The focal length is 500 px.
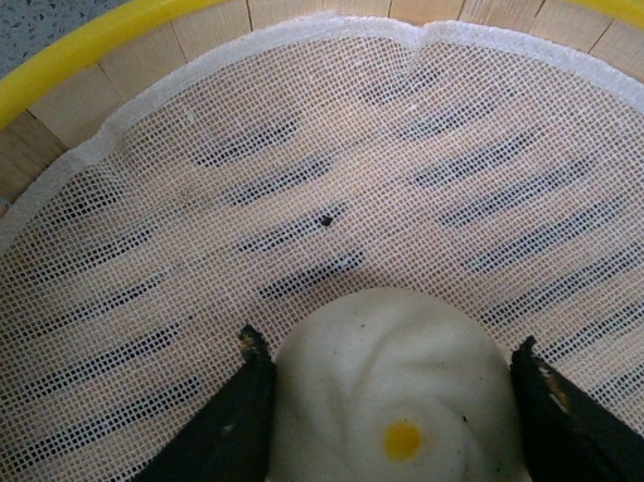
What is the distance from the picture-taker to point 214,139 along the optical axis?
0.420 ft

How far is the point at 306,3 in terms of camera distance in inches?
4.60

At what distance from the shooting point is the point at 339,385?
0.274 ft

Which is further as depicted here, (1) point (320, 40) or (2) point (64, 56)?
(1) point (320, 40)

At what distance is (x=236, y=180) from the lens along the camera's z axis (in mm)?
128

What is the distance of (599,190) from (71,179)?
0.425 ft

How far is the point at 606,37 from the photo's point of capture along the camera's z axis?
11.3cm

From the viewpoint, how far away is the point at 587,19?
0.370 feet

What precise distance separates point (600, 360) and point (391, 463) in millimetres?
68

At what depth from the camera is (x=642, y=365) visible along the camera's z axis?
0.12 meters

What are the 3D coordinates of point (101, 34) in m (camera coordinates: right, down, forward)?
(-0.044, -0.041, 0.104)

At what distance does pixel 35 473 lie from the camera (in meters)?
0.11

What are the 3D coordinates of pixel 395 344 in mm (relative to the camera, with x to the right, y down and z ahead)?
(13, 18, 85)

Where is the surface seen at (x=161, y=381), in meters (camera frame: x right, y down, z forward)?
(-0.036, 0.032, 0.115)

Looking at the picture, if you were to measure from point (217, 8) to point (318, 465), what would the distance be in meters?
0.10

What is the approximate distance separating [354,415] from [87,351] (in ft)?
0.23

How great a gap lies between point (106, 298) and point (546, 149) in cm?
11.6

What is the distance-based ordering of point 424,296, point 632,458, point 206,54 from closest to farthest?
point 632,458 → point 424,296 → point 206,54

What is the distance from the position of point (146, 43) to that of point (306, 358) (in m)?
0.07

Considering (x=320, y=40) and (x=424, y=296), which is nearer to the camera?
(x=424, y=296)

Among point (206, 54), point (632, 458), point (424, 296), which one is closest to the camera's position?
point (632, 458)

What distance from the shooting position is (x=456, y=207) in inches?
5.07

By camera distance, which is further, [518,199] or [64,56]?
[518,199]
